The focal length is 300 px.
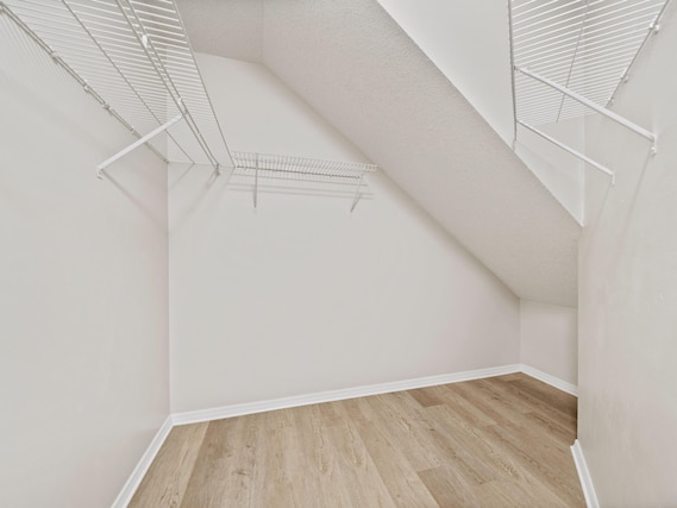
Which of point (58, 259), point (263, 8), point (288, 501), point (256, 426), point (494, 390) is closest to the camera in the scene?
point (58, 259)

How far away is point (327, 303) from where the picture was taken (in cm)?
203

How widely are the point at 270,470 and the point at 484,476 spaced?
991mm

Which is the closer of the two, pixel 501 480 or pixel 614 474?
pixel 614 474

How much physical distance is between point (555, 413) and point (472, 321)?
76 centimetres

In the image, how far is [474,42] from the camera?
1.28 metres

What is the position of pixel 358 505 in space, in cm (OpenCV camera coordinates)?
(9, 103, 122)

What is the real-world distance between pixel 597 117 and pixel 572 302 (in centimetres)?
131

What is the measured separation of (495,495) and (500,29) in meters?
2.00

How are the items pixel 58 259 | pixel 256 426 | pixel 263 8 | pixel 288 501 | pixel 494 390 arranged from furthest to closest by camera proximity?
pixel 494 390, pixel 256 426, pixel 263 8, pixel 288 501, pixel 58 259

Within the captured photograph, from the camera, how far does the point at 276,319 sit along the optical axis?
1.94 metres

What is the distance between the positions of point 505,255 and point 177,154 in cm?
218

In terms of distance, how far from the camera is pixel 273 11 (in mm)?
1455

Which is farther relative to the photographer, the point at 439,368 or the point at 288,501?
the point at 439,368

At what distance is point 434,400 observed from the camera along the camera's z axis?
2024 mm

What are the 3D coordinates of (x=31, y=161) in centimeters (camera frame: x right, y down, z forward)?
(-80, -24, 82)

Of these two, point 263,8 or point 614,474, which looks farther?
point 263,8

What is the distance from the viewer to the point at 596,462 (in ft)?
3.78

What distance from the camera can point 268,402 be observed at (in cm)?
193

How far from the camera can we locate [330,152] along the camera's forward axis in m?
2.01

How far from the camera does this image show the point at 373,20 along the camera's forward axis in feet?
3.83

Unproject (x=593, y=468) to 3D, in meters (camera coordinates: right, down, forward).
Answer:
(1.07, 0.89, 1.19)

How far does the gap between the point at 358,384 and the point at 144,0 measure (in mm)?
2396
